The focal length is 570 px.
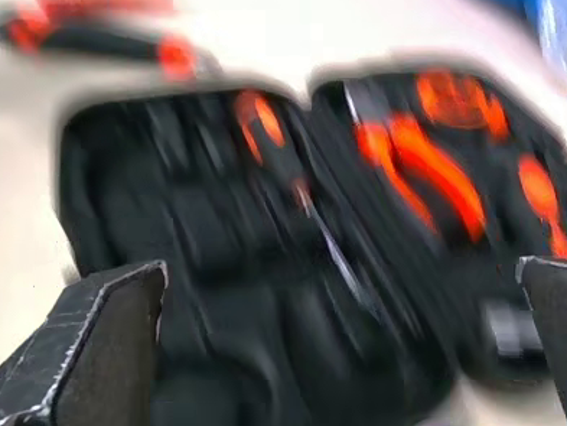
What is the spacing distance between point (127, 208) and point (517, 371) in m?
0.192

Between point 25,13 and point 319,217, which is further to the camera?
point 25,13

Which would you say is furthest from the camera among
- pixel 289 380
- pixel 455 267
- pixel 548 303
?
pixel 455 267

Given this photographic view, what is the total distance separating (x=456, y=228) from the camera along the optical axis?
28.9 cm

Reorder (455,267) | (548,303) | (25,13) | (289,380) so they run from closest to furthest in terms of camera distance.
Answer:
(548,303), (289,380), (455,267), (25,13)

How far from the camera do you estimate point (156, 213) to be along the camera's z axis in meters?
0.283

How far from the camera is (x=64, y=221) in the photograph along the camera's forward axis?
0.894 ft

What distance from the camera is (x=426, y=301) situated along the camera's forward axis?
245 mm

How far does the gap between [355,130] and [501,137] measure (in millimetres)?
92

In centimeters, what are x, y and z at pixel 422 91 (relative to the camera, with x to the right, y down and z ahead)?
(9.1, -7.9, 37.8)

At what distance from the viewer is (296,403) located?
0.209 meters

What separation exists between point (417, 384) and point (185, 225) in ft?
0.428

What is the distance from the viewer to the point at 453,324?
238 mm

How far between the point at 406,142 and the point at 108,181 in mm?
164

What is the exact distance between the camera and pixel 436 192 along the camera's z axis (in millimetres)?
308

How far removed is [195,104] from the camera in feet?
1.155

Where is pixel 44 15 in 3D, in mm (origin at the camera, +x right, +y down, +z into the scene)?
(-169, -139, 422)

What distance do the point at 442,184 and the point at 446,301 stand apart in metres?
0.081

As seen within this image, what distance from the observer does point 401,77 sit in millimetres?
392

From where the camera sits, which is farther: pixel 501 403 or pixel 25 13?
pixel 25 13

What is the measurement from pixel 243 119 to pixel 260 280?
12.4cm

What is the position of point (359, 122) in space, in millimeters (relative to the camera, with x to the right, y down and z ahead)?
(46, -54, 348)

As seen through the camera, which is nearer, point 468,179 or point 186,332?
point 186,332
